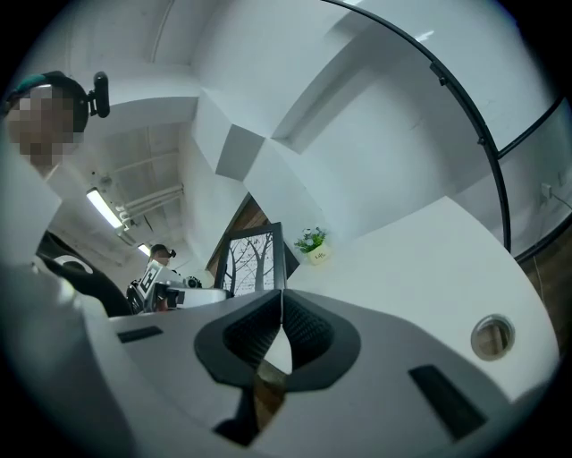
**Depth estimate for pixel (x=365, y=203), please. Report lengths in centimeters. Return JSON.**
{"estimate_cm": 68.1}

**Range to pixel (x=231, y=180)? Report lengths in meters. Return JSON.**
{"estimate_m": 1.167}

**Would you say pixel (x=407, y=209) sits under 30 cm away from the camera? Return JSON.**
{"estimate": false}

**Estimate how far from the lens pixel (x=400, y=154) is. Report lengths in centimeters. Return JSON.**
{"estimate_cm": 47.3}

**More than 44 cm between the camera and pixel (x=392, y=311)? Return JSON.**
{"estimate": false}

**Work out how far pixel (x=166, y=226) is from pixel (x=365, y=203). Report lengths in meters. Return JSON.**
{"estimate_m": 4.827}

